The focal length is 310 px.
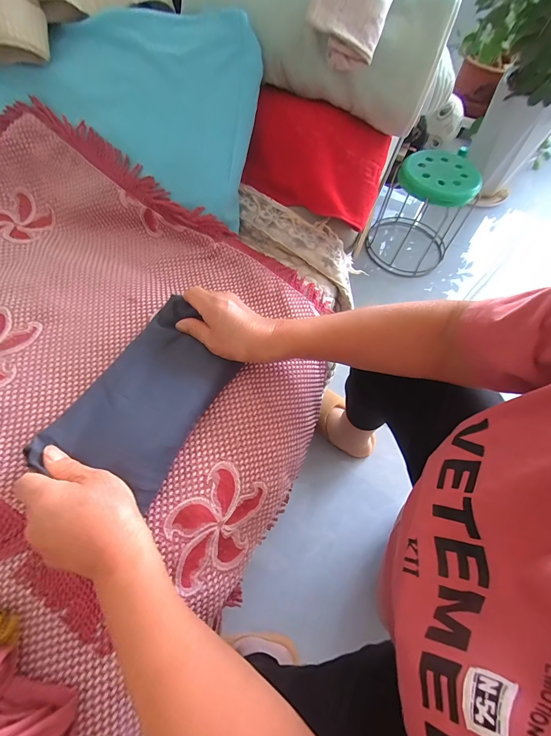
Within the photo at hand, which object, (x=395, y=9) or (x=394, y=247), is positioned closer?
(x=395, y=9)

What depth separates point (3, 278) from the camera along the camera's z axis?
0.408 m

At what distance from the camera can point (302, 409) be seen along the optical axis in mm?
419

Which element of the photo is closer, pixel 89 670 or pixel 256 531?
pixel 89 670

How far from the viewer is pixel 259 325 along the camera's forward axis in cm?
35.5

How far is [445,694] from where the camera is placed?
0.638ft

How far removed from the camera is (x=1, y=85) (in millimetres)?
457

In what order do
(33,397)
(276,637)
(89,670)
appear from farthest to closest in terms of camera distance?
(276,637) → (33,397) → (89,670)

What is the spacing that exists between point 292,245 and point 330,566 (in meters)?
0.655

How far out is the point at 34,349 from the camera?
356 millimetres

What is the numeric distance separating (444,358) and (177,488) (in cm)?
30.6

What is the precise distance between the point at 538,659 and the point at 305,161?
0.569m

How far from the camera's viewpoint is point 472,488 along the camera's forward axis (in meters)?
0.249

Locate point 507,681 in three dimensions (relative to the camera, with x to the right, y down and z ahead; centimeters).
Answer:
(12.7, 17.2, 17.1)

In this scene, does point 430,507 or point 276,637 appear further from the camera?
point 276,637

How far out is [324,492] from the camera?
29.54 inches

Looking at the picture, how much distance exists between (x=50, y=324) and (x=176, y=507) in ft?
0.871

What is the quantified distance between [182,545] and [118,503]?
0.087 metres

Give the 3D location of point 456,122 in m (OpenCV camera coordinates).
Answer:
(0.825, -1.116, 1.420)

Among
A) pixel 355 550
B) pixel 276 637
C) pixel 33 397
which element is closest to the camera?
pixel 33 397

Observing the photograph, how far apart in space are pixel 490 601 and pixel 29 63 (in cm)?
80.7

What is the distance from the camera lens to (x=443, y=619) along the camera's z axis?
9.03 inches

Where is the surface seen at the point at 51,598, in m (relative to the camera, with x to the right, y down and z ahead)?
(-0.198, 0.204, 0.276)
